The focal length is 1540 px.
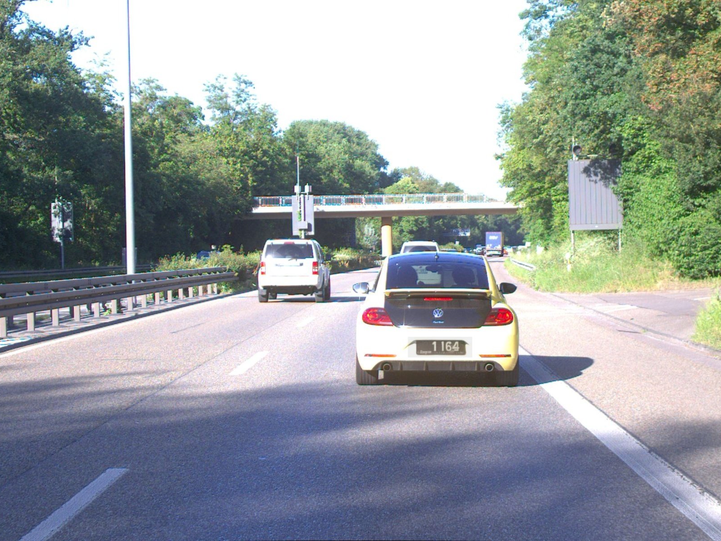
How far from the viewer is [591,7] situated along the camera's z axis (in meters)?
61.5

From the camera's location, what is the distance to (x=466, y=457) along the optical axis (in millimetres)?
11467

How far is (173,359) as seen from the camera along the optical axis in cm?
2142

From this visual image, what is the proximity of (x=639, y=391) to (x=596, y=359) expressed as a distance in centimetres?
491

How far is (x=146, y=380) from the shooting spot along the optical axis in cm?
1790

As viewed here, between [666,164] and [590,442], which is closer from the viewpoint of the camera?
[590,442]

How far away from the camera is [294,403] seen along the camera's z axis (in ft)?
50.9

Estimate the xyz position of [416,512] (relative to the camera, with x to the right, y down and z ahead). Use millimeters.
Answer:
(329, 1410, 9053)

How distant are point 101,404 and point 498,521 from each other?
23.7 ft

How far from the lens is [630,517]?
29.9 feet

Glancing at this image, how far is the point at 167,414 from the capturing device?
14.4m

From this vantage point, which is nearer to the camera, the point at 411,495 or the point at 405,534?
the point at 405,534

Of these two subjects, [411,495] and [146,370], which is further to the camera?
[146,370]

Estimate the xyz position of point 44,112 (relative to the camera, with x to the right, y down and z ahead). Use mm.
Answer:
(-16104, -7957, 78508)

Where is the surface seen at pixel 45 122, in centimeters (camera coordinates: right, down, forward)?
(-1601, -747, 7840)

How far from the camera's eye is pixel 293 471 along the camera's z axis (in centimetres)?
1078

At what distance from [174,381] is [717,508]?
978 centimetres

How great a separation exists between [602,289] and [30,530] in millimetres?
41129

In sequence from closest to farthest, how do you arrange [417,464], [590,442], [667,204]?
[417,464] < [590,442] < [667,204]

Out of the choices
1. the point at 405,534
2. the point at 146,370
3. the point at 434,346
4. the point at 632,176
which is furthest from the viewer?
the point at 632,176

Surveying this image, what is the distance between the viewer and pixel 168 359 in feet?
69.9

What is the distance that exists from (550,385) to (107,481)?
8.31 metres

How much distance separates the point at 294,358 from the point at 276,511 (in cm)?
1245
